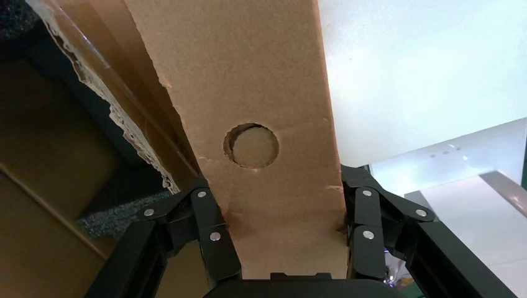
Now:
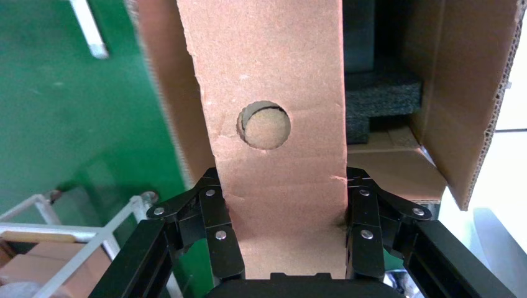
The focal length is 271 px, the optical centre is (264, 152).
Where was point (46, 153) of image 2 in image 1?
out of view
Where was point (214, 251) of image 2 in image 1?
on the gripper
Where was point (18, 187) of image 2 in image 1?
out of view
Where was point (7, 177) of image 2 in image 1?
out of view
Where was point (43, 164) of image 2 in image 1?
out of view
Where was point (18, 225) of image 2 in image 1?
out of view
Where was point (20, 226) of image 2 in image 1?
out of view
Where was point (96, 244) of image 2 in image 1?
out of view
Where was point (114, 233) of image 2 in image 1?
out of view
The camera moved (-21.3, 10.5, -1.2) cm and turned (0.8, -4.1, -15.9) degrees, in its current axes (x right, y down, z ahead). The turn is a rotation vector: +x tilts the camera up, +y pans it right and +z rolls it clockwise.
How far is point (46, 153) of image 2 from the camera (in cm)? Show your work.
Same point in image 1: out of view, so can't triangulate
Depth: about 132.9 cm
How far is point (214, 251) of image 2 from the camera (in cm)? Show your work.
Same point in image 1: it moves with the camera, so can't triangulate
Depth: about 9.1 cm
